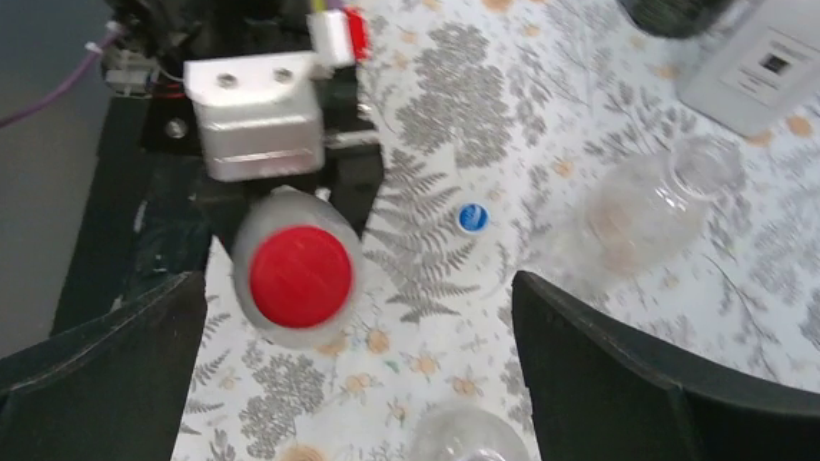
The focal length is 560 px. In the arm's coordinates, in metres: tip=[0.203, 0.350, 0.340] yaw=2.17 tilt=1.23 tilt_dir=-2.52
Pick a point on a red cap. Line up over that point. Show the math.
Red cap: at (302, 265)
Spot straight below the gripper: (361, 301)
Error right in the picture ≈ -0.016 m
Error up in the picture ≈ 0.010 m
Picture right, in the arm's axes = (cos(yaw), sin(yaw)) = (cos(2.17), sin(2.17)) = (-0.564, 0.826)
Picture up, in the arm's axes = (-sin(yaw), cos(yaw)) = (-0.826, -0.564)
Move = error right × picture right + error up × picture up = -0.016 × (-0.564, 0.826) + 0.010 × (-0.826, -0.564) = (0.001, -0.019) m
New position = tip + move = (0.203, 0.350) + (0.001, -0.019) = (0.204, 0.331) m
Distance to move = √(0.001² + (-0.019)²) = 0.019 m
Already lined up (within 0.02 m)? 0.019 < 0.02, so yes
